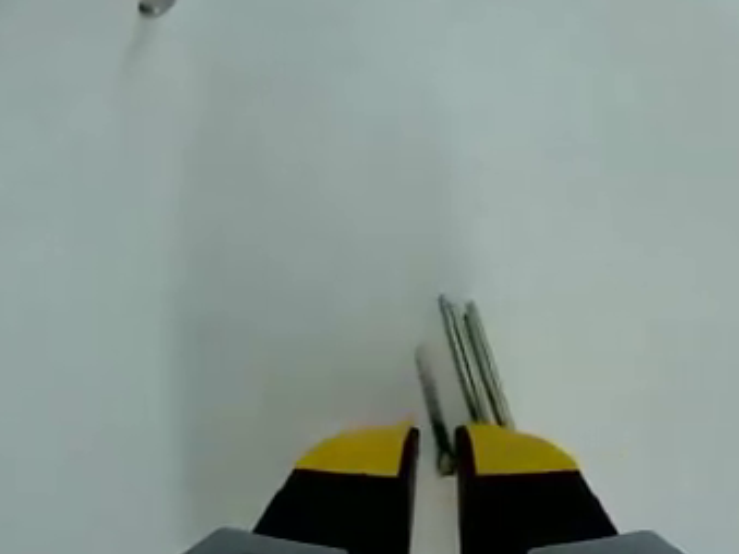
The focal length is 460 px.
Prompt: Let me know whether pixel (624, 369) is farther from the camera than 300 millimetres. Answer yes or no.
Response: No.

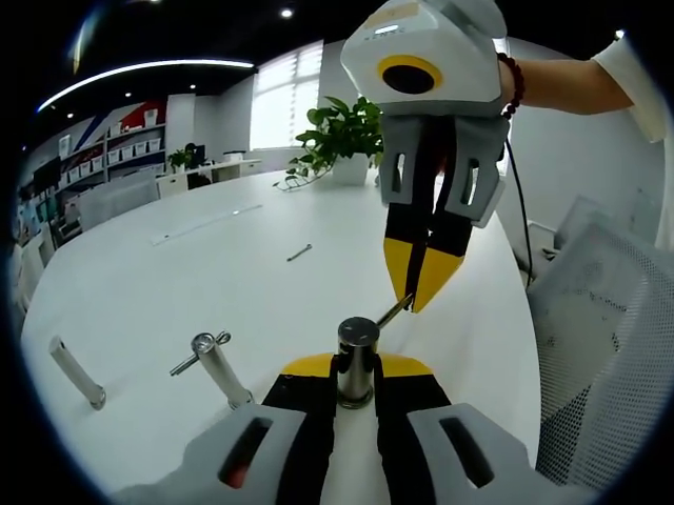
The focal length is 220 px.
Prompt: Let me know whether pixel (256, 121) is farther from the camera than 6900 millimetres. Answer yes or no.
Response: No.

